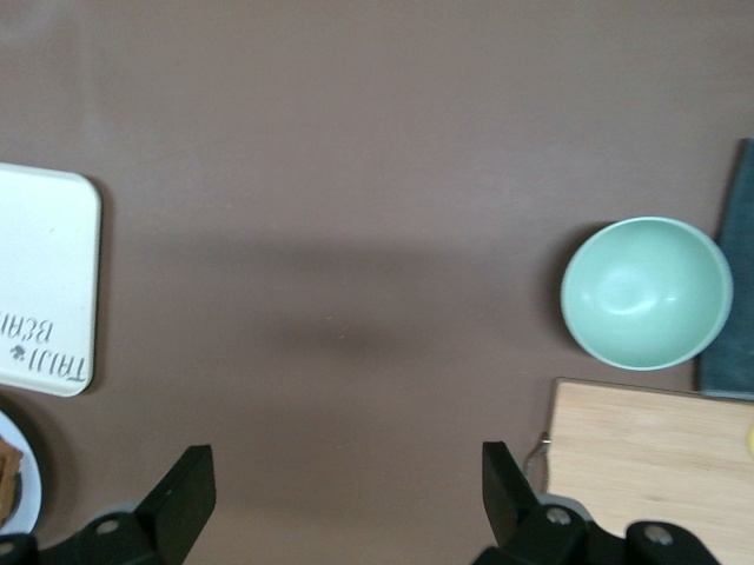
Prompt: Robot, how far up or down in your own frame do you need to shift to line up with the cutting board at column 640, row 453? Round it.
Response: 5 inches down

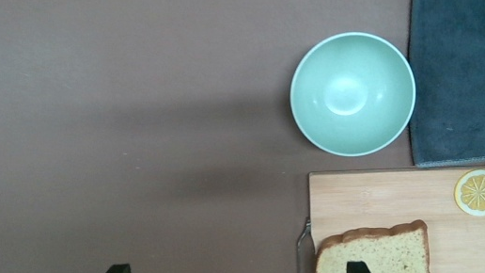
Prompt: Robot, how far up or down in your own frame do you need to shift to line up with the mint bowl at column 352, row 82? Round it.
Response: 4 inches up

